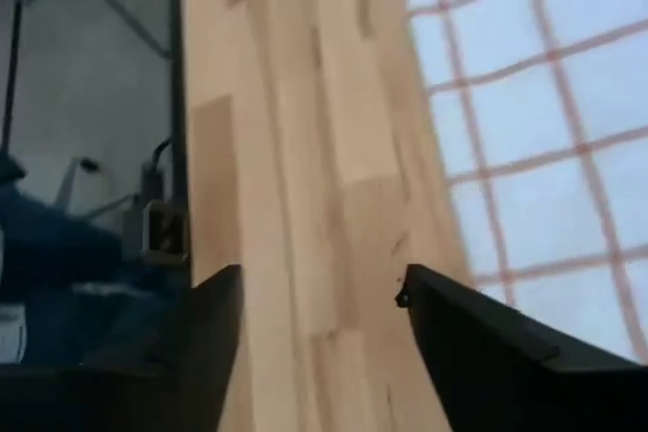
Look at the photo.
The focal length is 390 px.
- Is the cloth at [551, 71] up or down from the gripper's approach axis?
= up
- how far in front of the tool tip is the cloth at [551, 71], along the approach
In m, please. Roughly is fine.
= 0.17
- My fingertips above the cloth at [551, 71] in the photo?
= no
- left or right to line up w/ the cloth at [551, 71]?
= right
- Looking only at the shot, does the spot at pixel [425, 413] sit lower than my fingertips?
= yes
